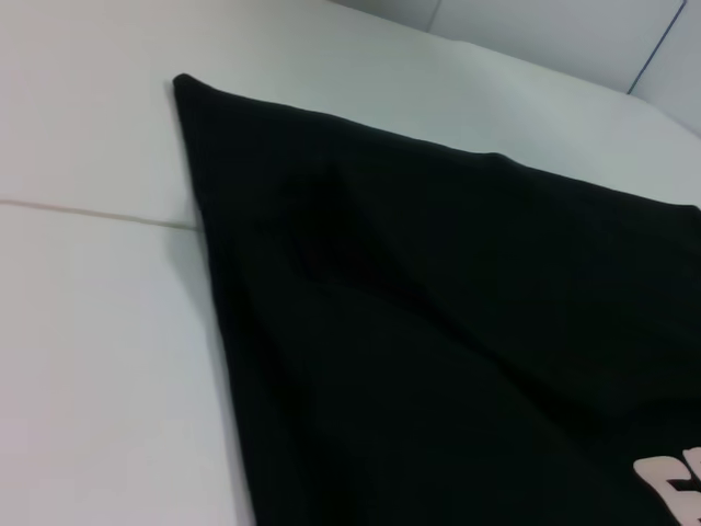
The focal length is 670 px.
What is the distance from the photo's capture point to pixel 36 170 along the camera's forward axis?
32.3 centimetres

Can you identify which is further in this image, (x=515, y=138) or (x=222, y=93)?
(x=515, y=138)

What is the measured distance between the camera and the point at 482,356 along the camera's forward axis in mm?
322

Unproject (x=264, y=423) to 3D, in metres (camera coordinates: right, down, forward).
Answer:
(-0.029, 0.058, 0.246)

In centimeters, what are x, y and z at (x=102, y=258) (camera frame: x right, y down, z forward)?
(-10.4, -0.4, 29.0)

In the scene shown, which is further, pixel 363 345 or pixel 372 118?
pixel 372 118

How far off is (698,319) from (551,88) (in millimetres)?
529

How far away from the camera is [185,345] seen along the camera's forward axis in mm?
266

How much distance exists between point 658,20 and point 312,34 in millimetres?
674

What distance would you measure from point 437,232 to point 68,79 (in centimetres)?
24.5

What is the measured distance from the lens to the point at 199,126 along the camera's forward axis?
1.378ft

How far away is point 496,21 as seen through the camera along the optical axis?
1.001 meters

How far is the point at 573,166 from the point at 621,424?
389mm

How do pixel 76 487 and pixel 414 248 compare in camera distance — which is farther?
pixel 414 248

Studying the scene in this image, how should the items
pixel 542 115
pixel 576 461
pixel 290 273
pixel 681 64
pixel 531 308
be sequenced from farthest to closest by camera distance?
1. pixel 681 64
2. pixel 542 115
3. pixel 531 308
4. pixel 290 273
5. pixel 576 461

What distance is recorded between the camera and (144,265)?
0.296 metres

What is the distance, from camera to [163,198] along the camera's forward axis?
0.345 meters

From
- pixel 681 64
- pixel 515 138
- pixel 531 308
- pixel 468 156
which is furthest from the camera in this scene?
pixel 681 64

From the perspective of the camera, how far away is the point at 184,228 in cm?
33.0

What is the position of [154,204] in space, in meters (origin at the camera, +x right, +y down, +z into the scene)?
(-0.095, -0.032, 0.337)

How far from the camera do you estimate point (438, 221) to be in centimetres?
43.5

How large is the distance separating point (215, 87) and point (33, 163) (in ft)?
0.619

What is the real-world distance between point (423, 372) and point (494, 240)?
7.23 inches
